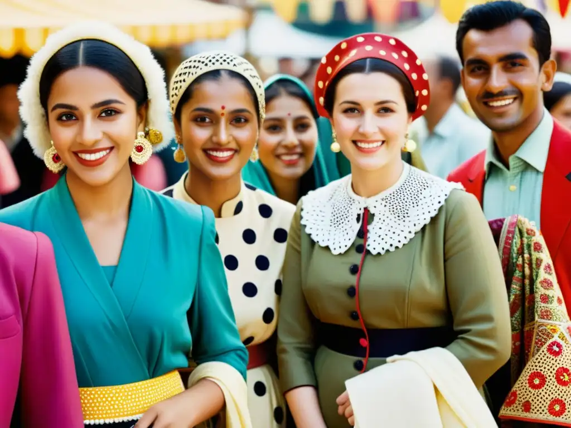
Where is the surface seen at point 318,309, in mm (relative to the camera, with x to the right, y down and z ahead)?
(117, 336, 2570)

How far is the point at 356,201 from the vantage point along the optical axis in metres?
2.63

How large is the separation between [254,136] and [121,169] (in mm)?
703

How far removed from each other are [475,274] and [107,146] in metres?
1.22

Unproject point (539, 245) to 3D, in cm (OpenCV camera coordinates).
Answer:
(90, 11, 258)

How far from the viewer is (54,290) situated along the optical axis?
1844 millimetres

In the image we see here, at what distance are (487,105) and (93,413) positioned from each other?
2.03 m

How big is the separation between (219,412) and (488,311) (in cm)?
91

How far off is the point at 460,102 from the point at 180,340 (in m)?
5.95

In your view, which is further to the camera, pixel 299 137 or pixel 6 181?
pixel 299 137

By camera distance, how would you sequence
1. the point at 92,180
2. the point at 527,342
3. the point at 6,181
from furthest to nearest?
the point at 527,342
the point at 92,180
the point at 6,181

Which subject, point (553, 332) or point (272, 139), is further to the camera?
point (272, 139)

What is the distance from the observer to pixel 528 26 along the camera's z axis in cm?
303

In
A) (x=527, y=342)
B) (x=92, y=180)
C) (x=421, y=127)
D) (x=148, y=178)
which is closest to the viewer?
(x=92, y=180)

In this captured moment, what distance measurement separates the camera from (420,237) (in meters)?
2.46

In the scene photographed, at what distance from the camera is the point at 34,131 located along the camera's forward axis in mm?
2215

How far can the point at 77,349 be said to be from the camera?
2.04 m

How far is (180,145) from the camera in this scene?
9.52 ft

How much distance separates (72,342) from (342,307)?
918 mm

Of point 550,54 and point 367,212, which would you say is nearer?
point 367,212

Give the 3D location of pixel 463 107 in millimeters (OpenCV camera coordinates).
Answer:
(1837, -1095, 7496)

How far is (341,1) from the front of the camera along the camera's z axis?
6977 mm

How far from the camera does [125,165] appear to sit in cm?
228
